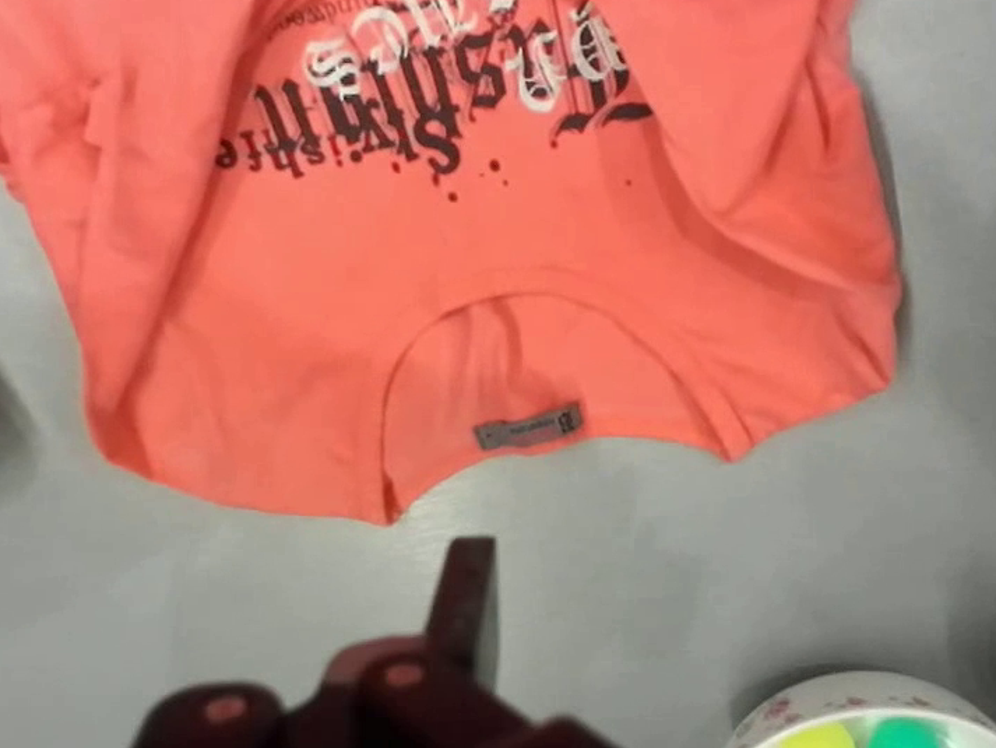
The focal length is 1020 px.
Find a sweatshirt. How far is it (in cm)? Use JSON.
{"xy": [541, 236], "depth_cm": 46.1}
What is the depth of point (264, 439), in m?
0.511
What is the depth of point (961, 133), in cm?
43.4
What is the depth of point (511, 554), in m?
0.546
